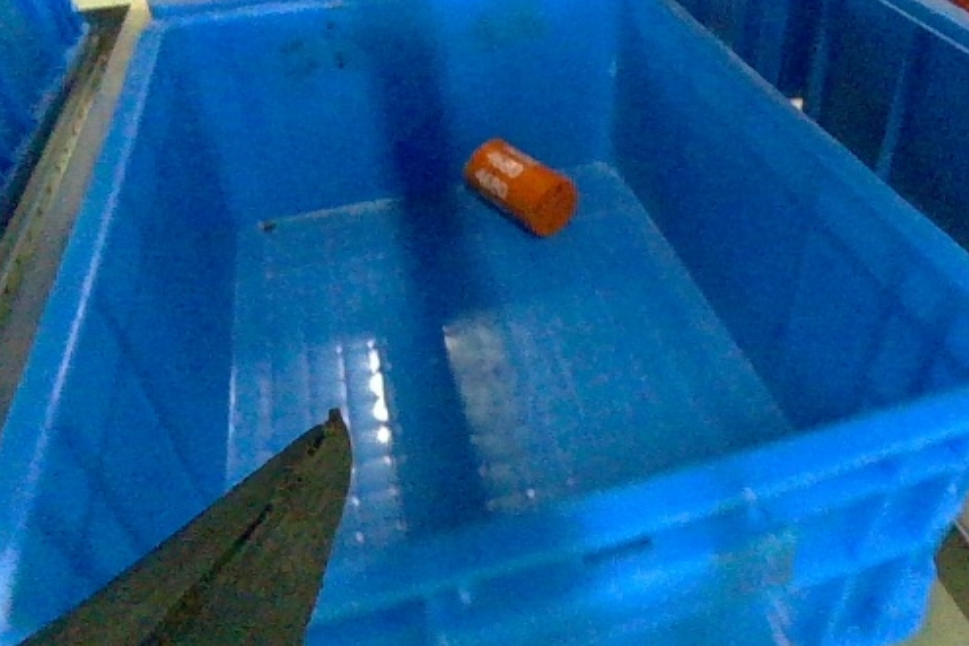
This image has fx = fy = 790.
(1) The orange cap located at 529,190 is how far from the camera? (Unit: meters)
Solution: The orange cap located at 529,190 sits about 0.545 meters away.
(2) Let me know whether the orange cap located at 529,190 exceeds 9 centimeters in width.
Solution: no
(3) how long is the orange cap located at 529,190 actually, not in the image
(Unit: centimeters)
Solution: It measures roughly 8.7 centimeters.
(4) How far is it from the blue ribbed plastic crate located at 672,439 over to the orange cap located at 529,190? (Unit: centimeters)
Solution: Best guess: 20.7 centimeters.
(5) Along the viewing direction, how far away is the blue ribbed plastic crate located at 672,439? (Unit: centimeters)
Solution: Roughly 42.7 centimeters.
